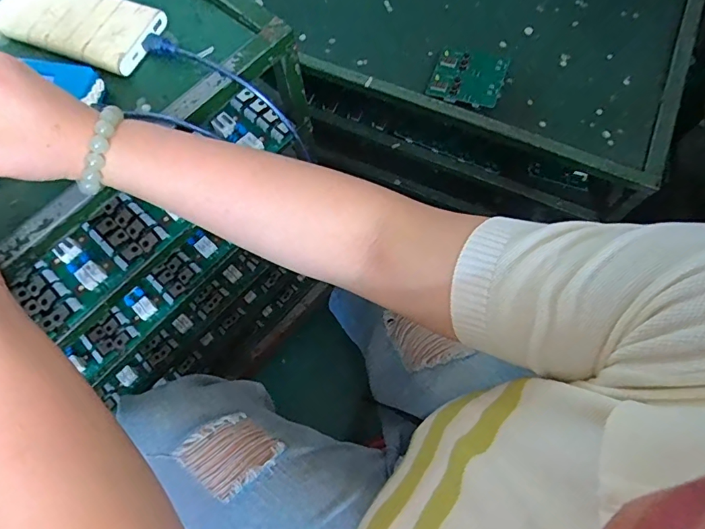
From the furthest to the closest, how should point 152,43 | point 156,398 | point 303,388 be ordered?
point 303,388 > point 156,398 > point 152,43

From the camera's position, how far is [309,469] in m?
0.44

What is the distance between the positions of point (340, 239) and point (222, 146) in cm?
11.3

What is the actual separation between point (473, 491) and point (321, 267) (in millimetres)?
180

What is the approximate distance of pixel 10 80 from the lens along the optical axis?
271mm

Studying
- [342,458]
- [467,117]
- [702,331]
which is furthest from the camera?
[467,117]

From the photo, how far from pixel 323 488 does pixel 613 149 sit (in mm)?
593

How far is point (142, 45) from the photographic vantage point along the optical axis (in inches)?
15.31

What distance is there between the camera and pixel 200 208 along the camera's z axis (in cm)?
32.0

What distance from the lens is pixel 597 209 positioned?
72.0cm

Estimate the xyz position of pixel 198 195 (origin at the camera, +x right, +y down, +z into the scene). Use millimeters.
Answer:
(-111, -50, 315)

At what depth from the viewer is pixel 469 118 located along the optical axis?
0.65m

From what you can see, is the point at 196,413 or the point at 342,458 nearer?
the point at 196,413

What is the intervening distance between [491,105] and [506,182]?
0.15 meters

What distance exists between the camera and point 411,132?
2.642 feet

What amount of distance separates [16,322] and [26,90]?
0.15m

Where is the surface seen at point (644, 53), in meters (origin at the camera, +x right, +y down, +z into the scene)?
(0.461, -0.333, 0.690)

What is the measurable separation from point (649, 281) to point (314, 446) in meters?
0.37

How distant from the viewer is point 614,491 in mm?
176

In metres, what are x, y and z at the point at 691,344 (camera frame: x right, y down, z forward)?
(0.149, 0.035, 0.193)

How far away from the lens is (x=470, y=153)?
0.76 metres

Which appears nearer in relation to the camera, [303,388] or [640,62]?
[640,62]
